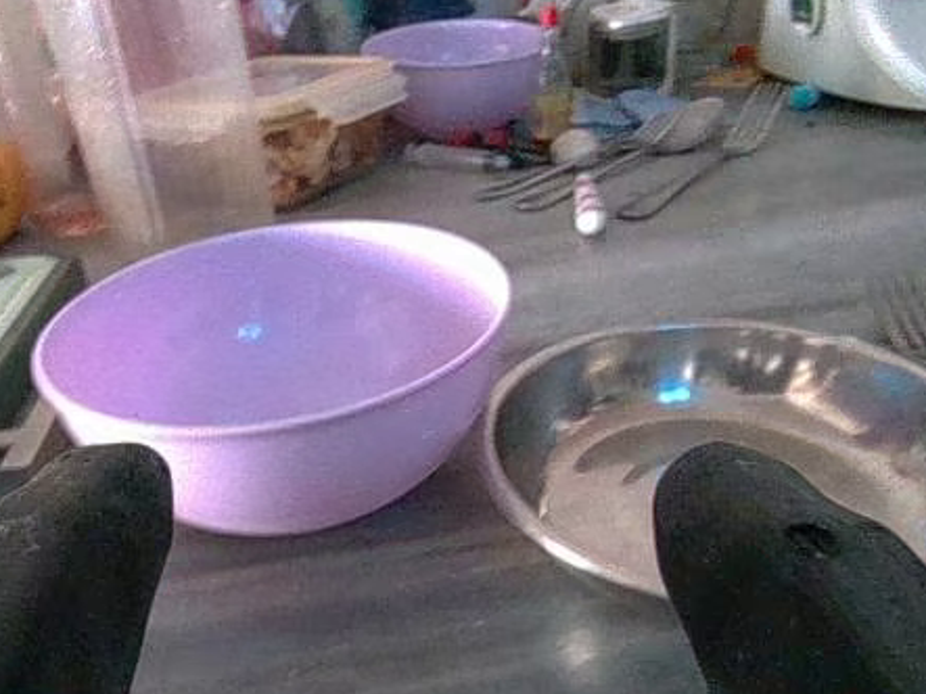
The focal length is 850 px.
**I'd like to know the width of the purple bowl. In centimeters, please. Digits only.**
11.3

